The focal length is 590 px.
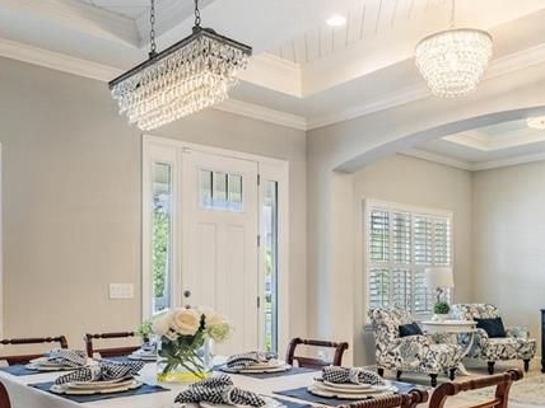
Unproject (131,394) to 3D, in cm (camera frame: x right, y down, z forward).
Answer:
(-53, 73, 220)

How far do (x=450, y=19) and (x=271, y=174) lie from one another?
251 cm

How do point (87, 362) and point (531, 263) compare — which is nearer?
point (87, 362)

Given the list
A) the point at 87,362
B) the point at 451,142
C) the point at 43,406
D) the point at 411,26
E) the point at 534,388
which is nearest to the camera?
the point at 43,406

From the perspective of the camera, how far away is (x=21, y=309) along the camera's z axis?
4643 mm

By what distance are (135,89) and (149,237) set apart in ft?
7.15

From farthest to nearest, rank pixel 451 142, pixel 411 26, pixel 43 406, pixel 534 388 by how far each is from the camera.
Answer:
pixel 451 142, pixel 534 388, pixel 411 26, pixel 43 406

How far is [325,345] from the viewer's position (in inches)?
129

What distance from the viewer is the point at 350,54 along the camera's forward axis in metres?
5.41

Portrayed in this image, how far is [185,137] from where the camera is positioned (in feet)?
18.9

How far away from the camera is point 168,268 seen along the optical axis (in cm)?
549

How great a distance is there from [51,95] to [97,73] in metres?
0.45

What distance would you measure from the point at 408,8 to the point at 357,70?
884 mm

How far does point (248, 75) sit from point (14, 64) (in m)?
1.88

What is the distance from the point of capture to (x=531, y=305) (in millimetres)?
8352

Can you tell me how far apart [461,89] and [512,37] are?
89cm

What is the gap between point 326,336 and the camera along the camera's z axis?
632 cm

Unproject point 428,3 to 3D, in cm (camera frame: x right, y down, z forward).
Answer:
(116, -144, 450)

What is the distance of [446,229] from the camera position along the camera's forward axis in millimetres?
8811

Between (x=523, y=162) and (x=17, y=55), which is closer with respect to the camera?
(x=17, y=55)

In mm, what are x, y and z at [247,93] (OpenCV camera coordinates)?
(-211, -1014, 5871)

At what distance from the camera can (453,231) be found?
8936mm

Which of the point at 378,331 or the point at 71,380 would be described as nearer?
the point at 71,380
